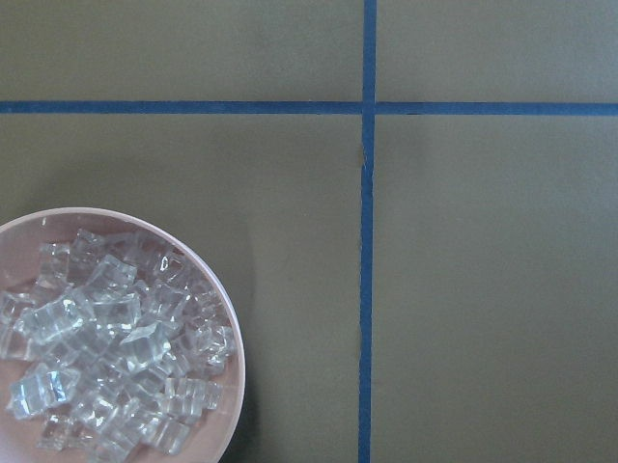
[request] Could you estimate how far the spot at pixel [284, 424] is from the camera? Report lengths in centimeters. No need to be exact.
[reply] 37
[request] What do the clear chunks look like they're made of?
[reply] Clear plastic, or possibly ice.
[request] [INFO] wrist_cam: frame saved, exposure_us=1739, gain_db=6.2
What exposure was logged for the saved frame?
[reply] The logged exposure was 1739 microseconds.
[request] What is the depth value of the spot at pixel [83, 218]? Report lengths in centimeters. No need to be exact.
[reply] 28
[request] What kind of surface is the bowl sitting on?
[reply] A grey-brown surface with blue lines.
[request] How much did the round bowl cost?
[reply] Can't tell from the photo.
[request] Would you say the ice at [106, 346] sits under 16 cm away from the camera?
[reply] No.
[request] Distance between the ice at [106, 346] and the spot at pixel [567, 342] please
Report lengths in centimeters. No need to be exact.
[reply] 36
